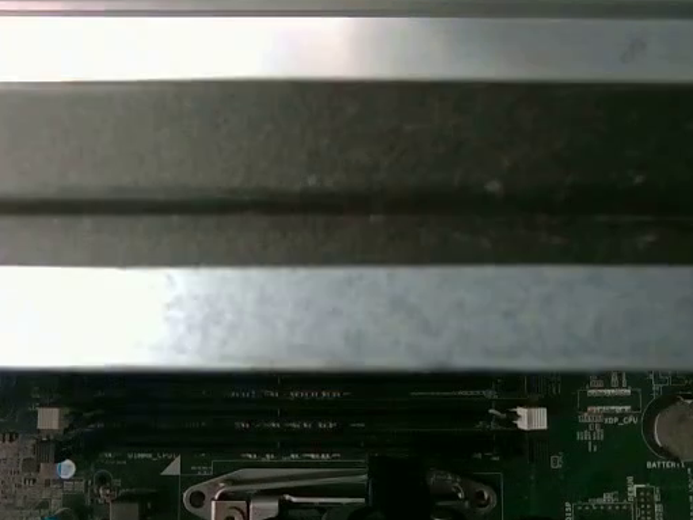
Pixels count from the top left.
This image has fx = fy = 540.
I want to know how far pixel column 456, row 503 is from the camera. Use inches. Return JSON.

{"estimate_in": 6.7}

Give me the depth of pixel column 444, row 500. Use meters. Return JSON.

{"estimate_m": 0.171}

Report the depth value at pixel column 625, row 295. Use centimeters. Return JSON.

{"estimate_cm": 3.4}

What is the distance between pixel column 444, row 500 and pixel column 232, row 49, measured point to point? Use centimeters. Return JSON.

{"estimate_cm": 18.7}

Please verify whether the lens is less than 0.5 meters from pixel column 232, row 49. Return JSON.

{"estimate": true}

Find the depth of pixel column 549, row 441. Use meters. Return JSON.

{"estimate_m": 0.176}

